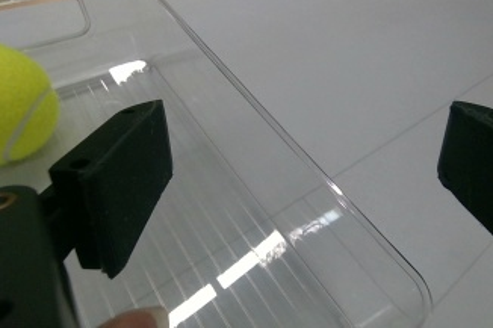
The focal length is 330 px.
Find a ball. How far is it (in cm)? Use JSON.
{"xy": [2, 105], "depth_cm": 15.6}
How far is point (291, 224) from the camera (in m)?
0.183
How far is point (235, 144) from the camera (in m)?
0.213
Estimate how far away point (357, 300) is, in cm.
16.1
